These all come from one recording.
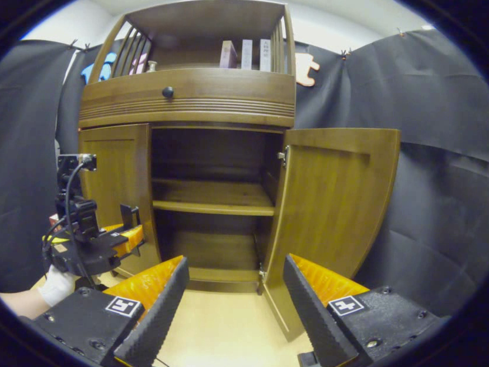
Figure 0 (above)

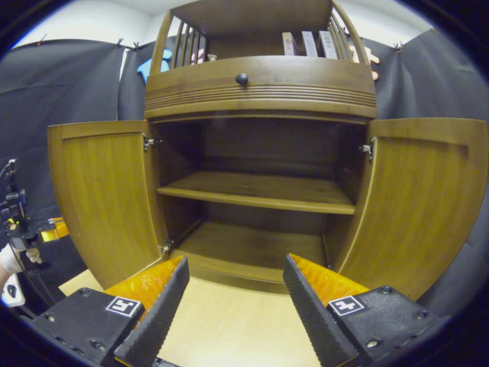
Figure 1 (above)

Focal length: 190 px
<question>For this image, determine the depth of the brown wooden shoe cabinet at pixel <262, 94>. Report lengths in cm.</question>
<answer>34.1 centimeters</answer>
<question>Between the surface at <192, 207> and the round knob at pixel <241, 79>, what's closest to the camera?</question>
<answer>The round knob at pixel <241, 79></answer>
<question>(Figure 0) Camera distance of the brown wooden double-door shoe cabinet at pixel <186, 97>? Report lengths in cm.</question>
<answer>35.5 centimeters</answer>
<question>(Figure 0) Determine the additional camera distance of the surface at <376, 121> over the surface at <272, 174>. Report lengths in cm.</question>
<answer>24.1 centimeters</answer>
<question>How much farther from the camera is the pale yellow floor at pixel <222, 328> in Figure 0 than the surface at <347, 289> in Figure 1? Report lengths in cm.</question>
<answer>29.7 centimeters</answer>
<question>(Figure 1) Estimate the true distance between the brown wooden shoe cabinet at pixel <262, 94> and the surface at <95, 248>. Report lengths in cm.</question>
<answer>53.6 centimeters</answer>
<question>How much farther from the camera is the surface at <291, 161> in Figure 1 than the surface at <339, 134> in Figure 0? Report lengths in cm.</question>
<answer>48.2 centimeters</answer>
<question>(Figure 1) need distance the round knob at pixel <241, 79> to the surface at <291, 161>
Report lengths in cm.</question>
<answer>44.2 centimeters</answer>
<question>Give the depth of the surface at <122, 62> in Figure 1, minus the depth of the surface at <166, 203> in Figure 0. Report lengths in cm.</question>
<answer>26.1 centimeters</answer>
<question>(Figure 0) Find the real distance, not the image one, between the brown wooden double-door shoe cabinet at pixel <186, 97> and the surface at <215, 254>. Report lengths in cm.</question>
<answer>61.5 centimeters</answer>
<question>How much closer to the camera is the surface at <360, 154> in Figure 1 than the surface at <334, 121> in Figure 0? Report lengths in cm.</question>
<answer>58.1 centimeters</answer>
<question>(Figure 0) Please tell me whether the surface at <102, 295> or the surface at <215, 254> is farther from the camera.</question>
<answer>The surface at <215, 254></answer>
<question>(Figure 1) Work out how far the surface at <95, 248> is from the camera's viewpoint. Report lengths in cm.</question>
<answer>30.5 centimeters</answer>
